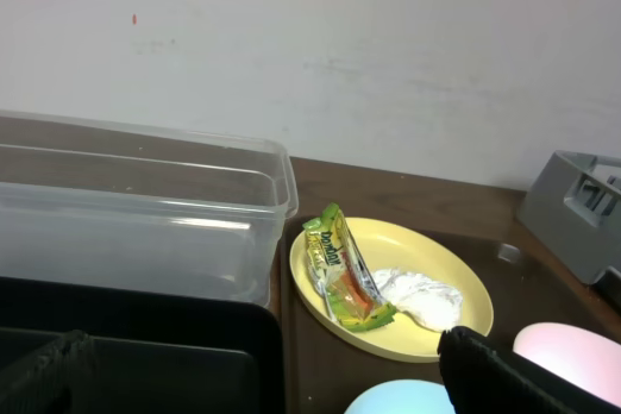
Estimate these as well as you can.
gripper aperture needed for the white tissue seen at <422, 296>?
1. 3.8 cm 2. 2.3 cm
1. 3.8 cm
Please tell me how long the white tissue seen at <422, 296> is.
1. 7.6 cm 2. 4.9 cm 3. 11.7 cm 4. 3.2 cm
1. 7.6 cm
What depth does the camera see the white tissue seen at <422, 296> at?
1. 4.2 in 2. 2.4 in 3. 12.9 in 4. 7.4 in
3. 12.9 in
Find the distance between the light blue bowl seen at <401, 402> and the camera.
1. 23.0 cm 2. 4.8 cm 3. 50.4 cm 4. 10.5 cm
1. 23.0 cm
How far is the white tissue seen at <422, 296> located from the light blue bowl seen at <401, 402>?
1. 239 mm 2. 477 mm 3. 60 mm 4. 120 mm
4. 120 mm
